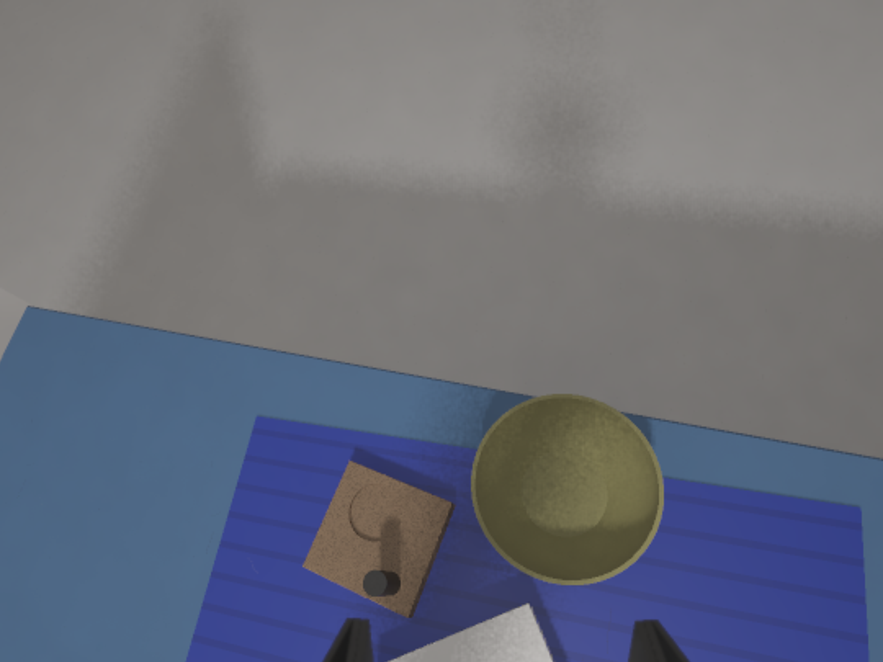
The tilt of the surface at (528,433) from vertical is 42 deg.
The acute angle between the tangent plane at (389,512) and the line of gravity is 90 deg.
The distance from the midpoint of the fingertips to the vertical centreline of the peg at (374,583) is 9.4 cm.
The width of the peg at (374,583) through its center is 1.5 cm.
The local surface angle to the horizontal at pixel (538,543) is 44 deg.
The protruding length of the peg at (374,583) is 3.8 cm.
